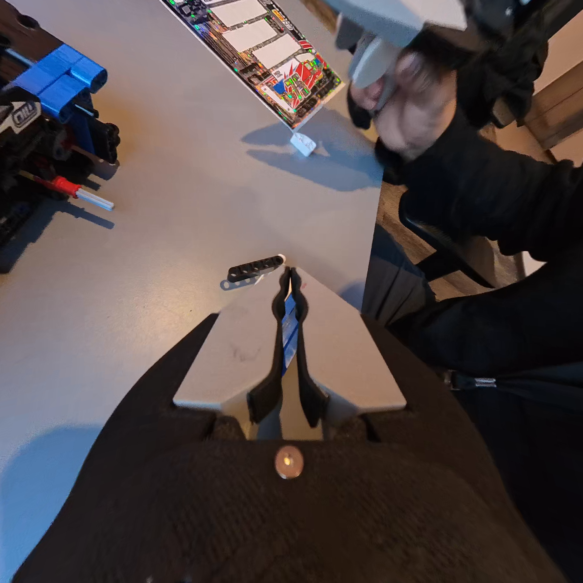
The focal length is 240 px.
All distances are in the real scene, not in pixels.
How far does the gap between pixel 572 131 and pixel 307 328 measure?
19.090 feet

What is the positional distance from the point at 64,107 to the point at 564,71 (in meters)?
5.881

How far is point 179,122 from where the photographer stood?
0.184m

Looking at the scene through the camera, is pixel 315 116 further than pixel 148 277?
Yes

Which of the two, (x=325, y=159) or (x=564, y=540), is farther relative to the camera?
(x=325, y=159)

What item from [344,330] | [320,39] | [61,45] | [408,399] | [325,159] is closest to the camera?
[408,399]

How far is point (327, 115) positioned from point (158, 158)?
0.210 meters

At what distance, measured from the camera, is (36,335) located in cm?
11.3

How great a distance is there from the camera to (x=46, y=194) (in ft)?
0.413

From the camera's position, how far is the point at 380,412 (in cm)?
6.3

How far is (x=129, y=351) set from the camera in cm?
12.9

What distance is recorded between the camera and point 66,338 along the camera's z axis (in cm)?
11.8

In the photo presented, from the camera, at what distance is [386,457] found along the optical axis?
0.051 meters

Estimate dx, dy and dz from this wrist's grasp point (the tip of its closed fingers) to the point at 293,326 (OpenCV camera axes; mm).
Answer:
(2, 40, 23)

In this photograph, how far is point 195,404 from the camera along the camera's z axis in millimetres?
64

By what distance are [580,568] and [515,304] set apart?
19.3 cm

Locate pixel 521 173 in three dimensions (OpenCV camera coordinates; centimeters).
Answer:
(28.5, -14.7, 30.3)

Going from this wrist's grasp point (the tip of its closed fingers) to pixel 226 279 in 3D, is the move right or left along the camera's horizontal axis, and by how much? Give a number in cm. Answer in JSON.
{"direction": "left", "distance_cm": 4.4}

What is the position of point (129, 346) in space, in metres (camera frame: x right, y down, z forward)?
(-0.086, 0.029, 0.129)

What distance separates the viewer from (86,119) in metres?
0.119

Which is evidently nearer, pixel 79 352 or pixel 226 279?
pixel 79 352

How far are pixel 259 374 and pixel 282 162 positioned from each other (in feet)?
0.690

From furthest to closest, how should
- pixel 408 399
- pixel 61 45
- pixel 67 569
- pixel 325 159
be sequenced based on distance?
pixel 325 159
pixel 61 45
pixel 408 399
pixel 67 569

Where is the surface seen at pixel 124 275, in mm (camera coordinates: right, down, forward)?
(-94, -9, 138)

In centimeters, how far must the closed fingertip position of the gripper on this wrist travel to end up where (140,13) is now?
24.2

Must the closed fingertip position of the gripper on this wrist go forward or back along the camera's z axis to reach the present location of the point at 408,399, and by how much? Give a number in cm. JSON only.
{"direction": "back", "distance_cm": 8.7}

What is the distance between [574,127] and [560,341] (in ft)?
18.361
